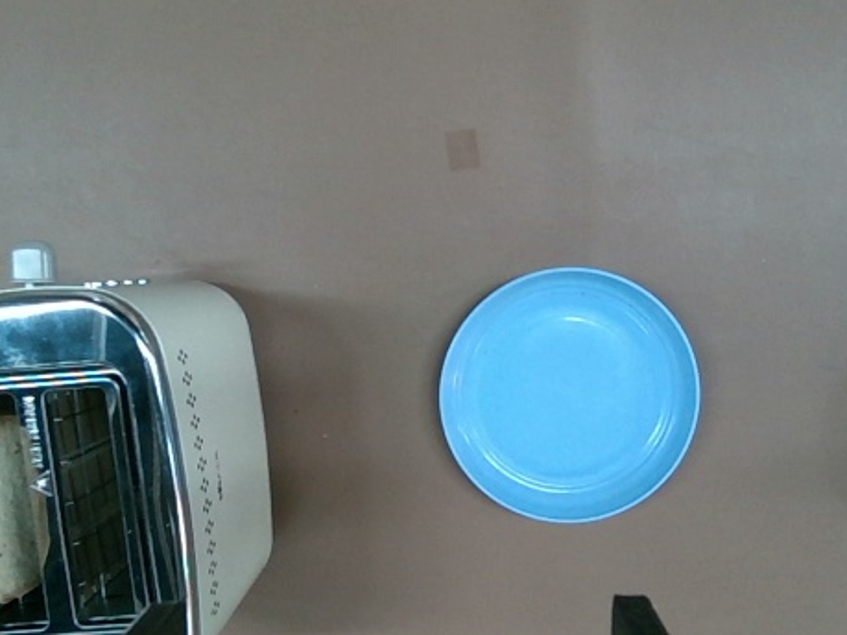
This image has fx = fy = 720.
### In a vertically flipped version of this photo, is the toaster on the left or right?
Left

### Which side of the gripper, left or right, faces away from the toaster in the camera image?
Right

